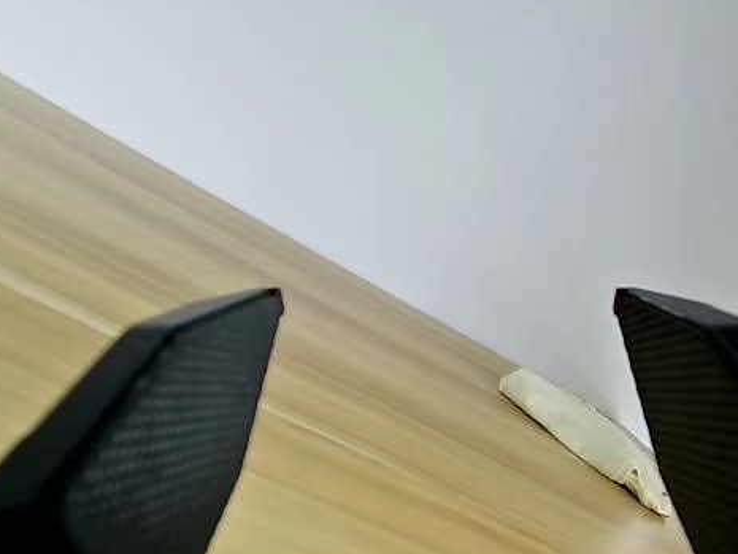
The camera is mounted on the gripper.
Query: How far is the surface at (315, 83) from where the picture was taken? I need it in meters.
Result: 0.570 m.
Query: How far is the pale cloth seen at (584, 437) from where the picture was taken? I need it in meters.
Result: 0.549 m.
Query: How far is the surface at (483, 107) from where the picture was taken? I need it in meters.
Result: 0.605 m.
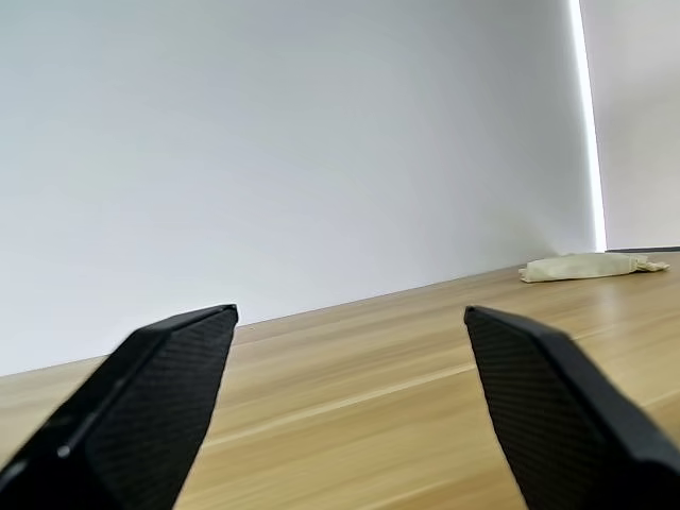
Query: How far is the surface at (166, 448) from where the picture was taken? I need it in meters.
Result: 0.064 m.
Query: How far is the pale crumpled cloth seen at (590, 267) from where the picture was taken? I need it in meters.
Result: 0.580 m.
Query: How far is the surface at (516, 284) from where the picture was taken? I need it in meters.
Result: 0.601 m.
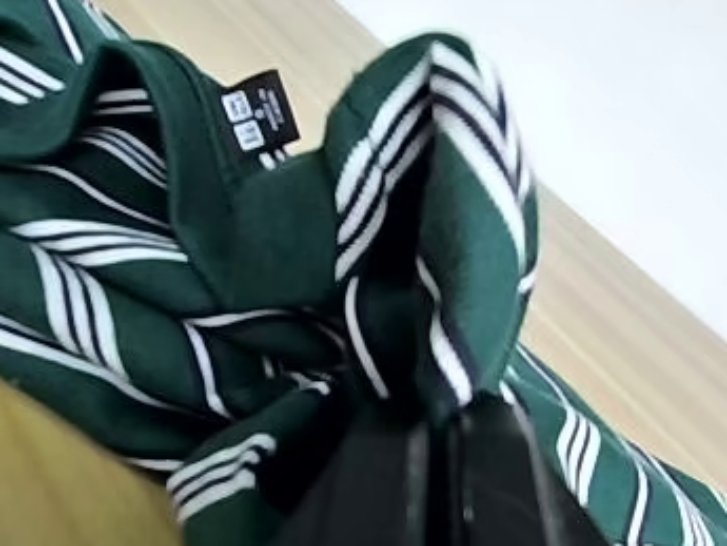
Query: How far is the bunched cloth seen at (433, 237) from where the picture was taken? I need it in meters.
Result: 0.084 m.
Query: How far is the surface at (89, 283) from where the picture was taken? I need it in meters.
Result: 0.150 m.
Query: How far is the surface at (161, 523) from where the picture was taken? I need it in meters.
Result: 0.135 m.
